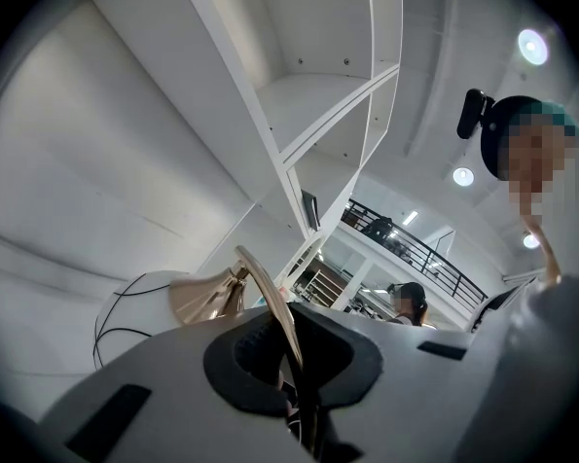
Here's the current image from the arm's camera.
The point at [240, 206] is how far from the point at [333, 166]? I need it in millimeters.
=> Around 353 mm.
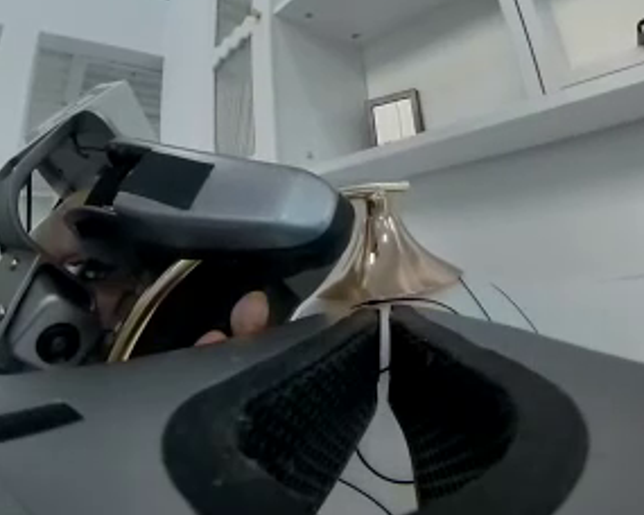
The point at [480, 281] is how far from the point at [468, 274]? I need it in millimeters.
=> Around 24 mm.
